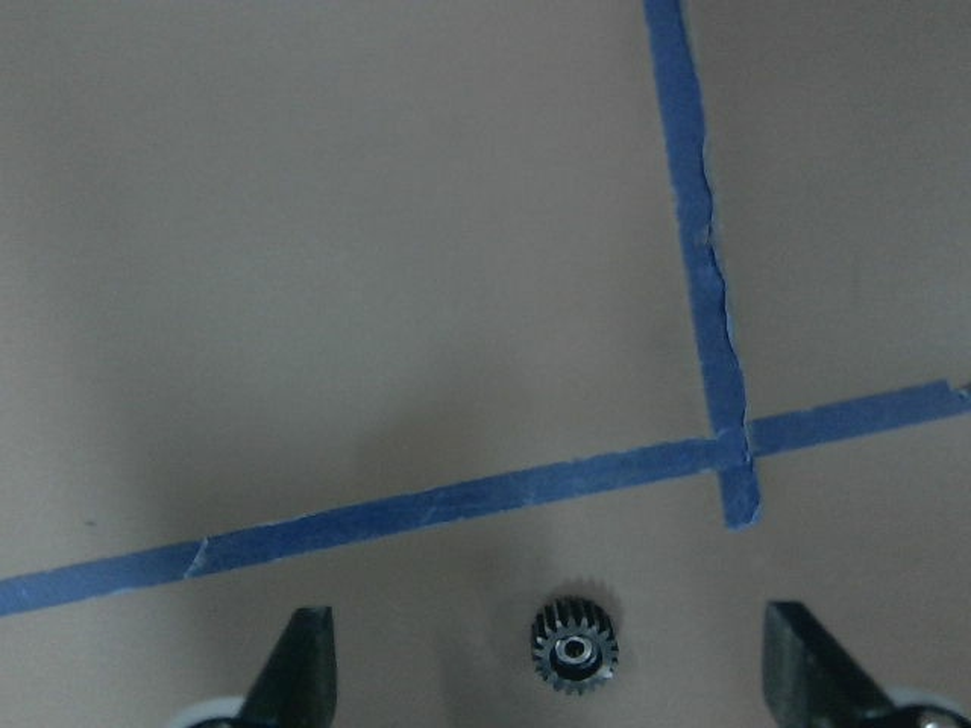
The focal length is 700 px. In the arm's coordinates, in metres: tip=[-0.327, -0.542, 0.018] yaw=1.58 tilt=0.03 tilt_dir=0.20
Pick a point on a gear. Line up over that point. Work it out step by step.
Gear: at (574, 640)
Where the gripper would land: (537, 573)
Offset right in the picture ≈ 0.009 m
Offset up in the picture ≈ -0.017 m
Picture right, in the arm's axes = (cos(yaw), sin(yaw)) = (cos(1.58), sin(1.58)) = (-0.009, 1.000)
Picture up, in the arm's axes = (-sin(yaw), cos(yaw)) = (-1.000, -0.009)
Move = offset right * picture right + offset up * picture up = 0.009 * (-0.009, 1.000) + (-0.017) * (-1.000, -0.009) = (0.017, 0.009) m
Target = tip + move = (-0.327, -0.542) + (0.017, 0.009) = (-0.310, -0.533) m
Distance to move = sqrt(0.017^2 + 0.009^2) = 0.019 m
Lined up before moving (within 0.02 m)? 0.019 < 0.02, so yes
